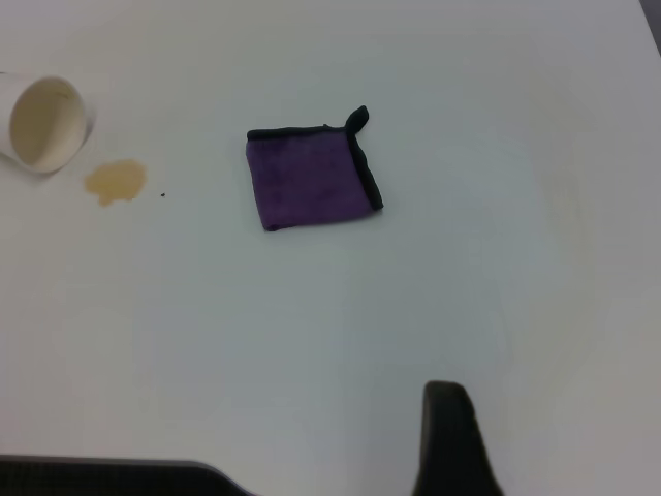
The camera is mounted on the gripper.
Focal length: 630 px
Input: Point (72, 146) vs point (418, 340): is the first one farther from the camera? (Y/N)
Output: Y
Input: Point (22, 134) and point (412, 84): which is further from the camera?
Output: Point (412, 84)
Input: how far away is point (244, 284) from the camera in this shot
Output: 53.6 cm
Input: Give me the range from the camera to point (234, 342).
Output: 50.8 cm
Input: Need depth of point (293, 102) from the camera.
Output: 64.9 cm
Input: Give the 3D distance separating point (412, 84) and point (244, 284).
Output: 29.1 cm
